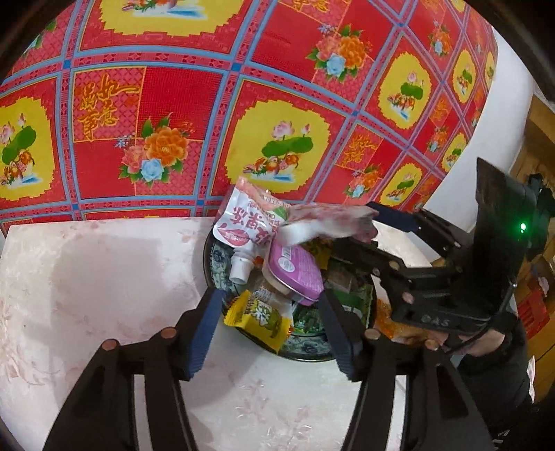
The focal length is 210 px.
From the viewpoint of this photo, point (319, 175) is 26 cm away.
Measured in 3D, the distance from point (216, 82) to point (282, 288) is 17 cm.
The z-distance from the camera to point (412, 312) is 10 cm.
